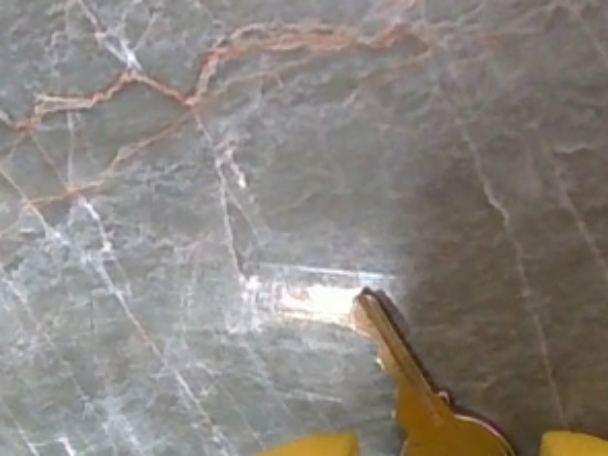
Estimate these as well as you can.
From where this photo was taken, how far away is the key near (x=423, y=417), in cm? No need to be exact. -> Roughly 10 centimetres
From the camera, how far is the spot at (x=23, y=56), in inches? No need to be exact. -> Roughly 4 inches
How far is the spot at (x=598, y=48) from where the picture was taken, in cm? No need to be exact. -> Roughly 7 centimetres
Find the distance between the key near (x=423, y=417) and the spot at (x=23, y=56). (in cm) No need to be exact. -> Roughly 7 centimetres
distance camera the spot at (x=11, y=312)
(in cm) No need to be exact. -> Roughly 13 centimetres
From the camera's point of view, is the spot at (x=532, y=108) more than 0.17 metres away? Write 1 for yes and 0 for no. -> 0
